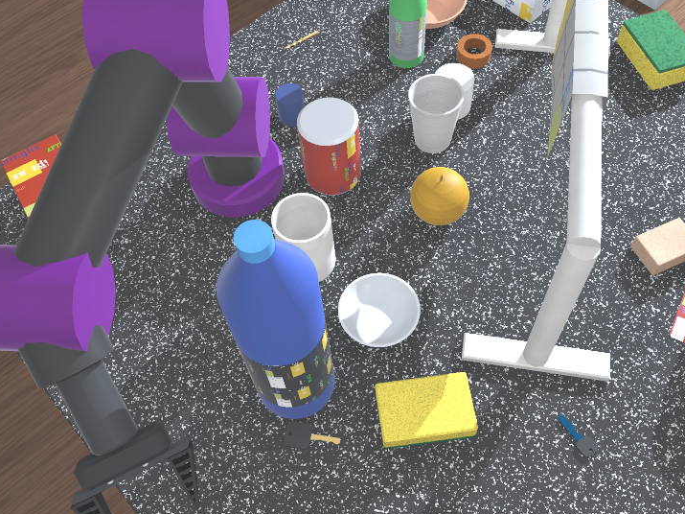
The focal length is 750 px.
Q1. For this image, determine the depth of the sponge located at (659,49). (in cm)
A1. 100.7 centimetres.

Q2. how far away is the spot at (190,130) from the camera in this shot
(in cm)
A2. 83.7 centimetres.

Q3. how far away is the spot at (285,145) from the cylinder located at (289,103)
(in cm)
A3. 5.8 centimetres.

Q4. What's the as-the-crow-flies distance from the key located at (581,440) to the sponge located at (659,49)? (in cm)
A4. 55.2 centimetres.

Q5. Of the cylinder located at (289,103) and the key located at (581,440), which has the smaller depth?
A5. The key.

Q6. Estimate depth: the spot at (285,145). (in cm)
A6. 100.9 centimetres.

